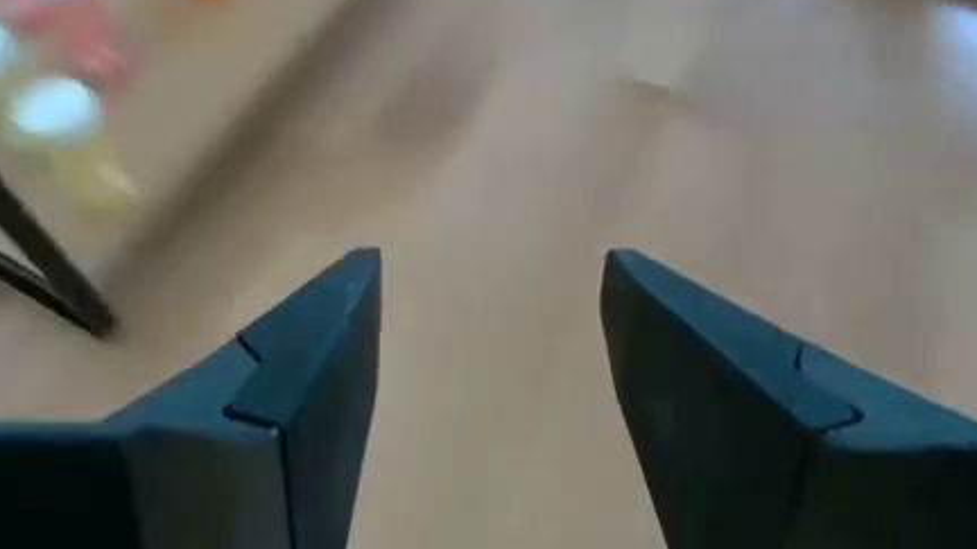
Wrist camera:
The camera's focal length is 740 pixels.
Could a small leftward step, from the camera's view, help line the gripper up with the pink bottle near x=62, y=16?
yes
Compared with the spot now at the image centre, does the pink bottle near x=62, y=16 slip out of the picture earlier or later when the camera turns left?
later
